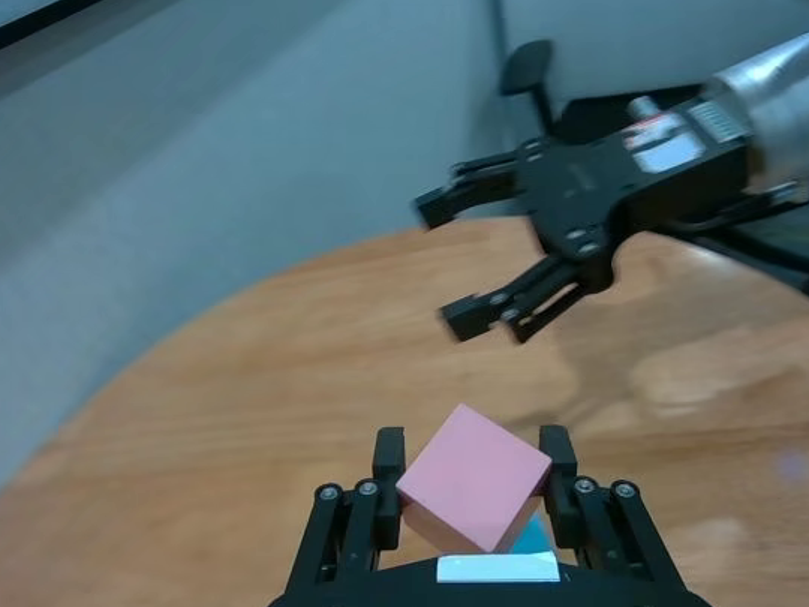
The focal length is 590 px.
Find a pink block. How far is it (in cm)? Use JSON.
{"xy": [466, 490], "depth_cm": 15.2}
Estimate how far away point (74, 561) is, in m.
0.354
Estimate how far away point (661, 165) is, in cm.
24.9
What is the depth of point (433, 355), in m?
0.398
